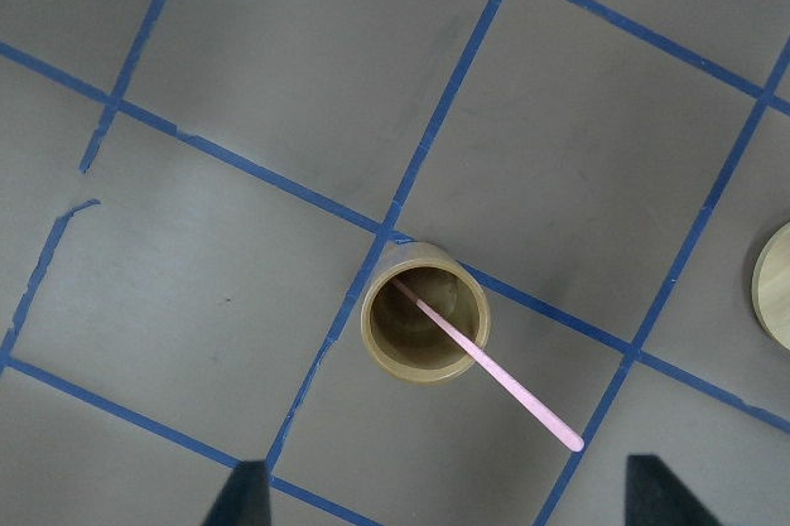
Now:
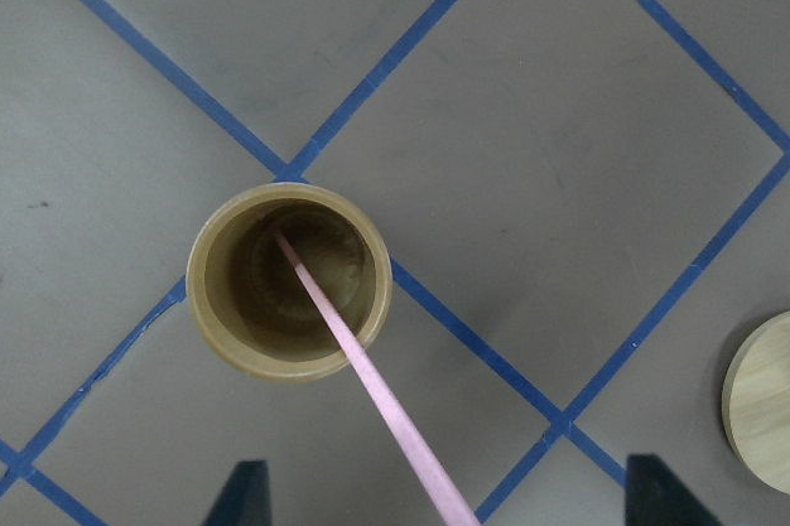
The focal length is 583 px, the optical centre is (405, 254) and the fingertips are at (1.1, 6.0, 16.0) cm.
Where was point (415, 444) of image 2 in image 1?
[529, 399]
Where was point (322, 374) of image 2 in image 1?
[460, 372]
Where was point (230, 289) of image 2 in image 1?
[379, 329]
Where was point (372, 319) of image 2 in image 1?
[482, 329]
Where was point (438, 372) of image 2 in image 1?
[529, 341]
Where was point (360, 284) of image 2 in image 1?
[458, 295]
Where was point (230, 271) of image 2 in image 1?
[375, 317]
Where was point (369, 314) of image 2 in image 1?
[478, 326]
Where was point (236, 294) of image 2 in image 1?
[383, 330]
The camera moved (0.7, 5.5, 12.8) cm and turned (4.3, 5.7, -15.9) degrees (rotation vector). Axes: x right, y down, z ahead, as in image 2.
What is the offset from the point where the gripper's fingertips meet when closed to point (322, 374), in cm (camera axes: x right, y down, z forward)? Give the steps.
Same point in image 1: (460, 372)
Lens distortion: small
With the camera's turn undone = (460, 372) rotated by (-4.3, -5.7, 15.9) degrees = (362, 420)
Disparity in y = 420 − 374 = 46 px
Pixels from centre = 420 − 254 = 166 px
Depth = (focal length × move down − pixels from centre × move ahead) ÷ disparity = (583 × 5.5 − 166 × 12.8) ÷ 46 = (3206.5 − 2124.8) ÷ 46 = 1081.7 ÷ 46 = 23.5 cm
Right of the camera = (x − centre x) × depth ÷ focal length = (322 − 405) × 23.5 ÷ 583 = -3.3 cm
Down from the camera = (y − centre y) × depth ÷ focal length = (374 − 254) × 23.5 ÷ 583 = 4.8 cm
From the fingertips = (right, down, depth) − fingertips = (-3.3, 4.8, 23.5) − (1.1, 6.0, 16.0) = (-4.4, -1.2, 7.5) cm
Between the fingers? no
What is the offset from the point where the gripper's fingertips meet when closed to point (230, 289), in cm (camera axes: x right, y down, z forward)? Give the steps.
Same point in image 1: (379, 329)
Lens distortion: small
With the camera's turn undone = (379, 329) rotated by (-4.3, -5.7, 15.9) degrees = (294, 356)
Disparity in y = 356 − 289 = 67 px
Pixels from centre = 356 − 254 = 102 px
Depth = (focal length × move down − pixels from centre × move ahead) ÷ disparity = (583 × 5.5 − 102 × 12.8) ÷ 67 = (3206.5 − 1305.6) ÷ 67 = 1900.9 ÷ 67 = 28.4 cm
Right of the camera = (x − centre x) × depth ÷ focal length = (230 − 405) × 28.4 ÷ 583 = -8.5 cm
Down from the camera = (y − centre y) × depth ÷ focal length = (289 − 254) × 28.4 ÷ 583 = 1.7 cm
From the fingertips = (right, down, depth) − fingertips = (-8.5, 1.7, 28.4) − (1.1, 6.0, 16.0) = (-9.6, -4.3, 12.4) cm
Between the fingers? no
